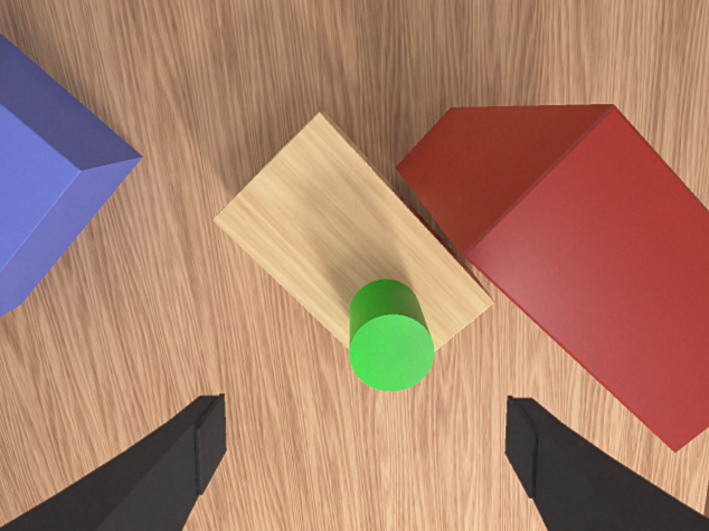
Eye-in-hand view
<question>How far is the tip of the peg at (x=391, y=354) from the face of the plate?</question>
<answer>About 5.1 centimeters</answer>
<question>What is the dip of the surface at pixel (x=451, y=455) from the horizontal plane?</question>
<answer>About 0°</answer>
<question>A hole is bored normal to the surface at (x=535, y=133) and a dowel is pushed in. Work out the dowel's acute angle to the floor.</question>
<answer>About 0°</answer>
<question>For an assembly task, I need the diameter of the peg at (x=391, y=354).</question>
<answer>About 4.1 centimeters</answer>
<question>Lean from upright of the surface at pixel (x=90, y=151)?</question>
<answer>About 0°</answer>
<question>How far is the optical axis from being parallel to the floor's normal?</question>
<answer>About 17°</answer>
